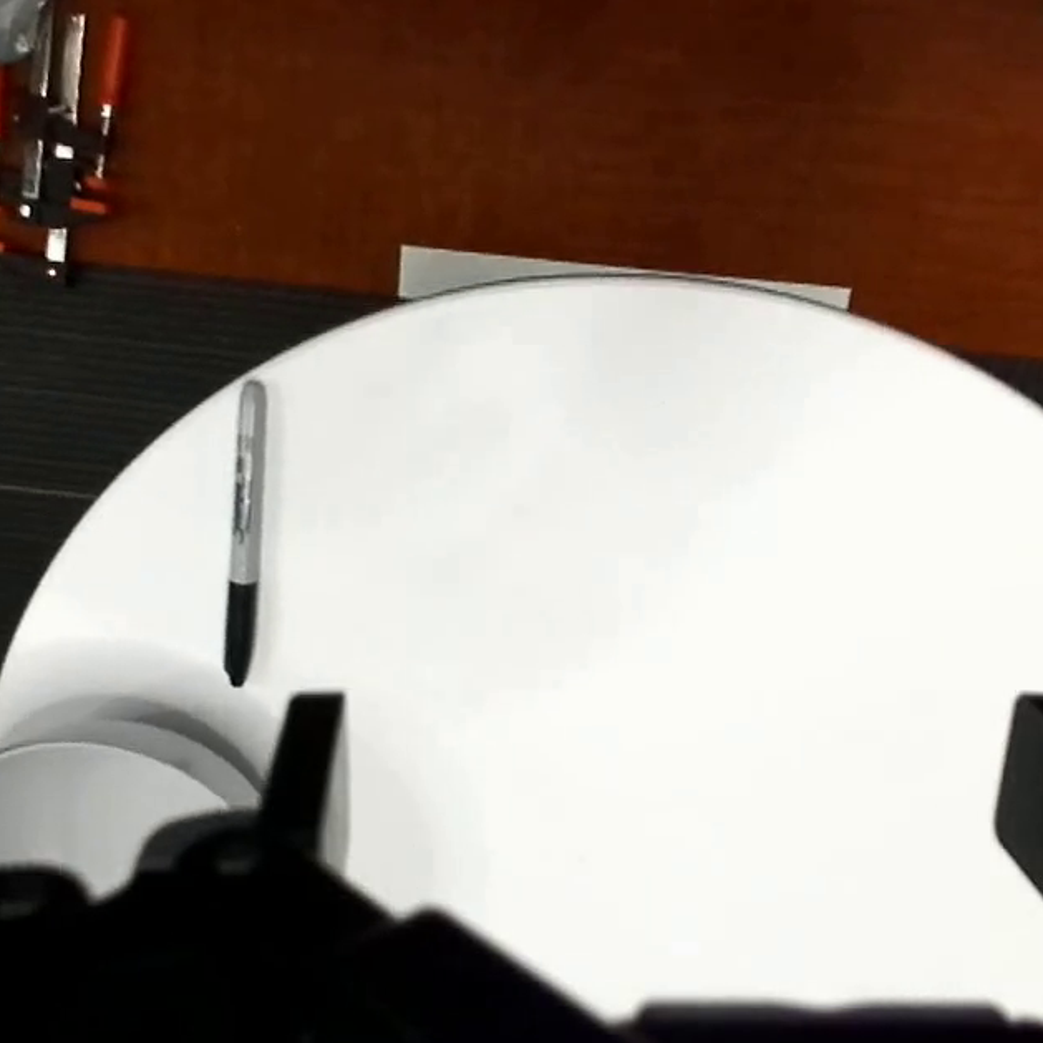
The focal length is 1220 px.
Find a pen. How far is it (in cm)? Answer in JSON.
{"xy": [244, 566], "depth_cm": 53.6}
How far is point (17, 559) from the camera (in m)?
1.34
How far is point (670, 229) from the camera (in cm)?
119.7
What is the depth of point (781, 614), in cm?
52.7
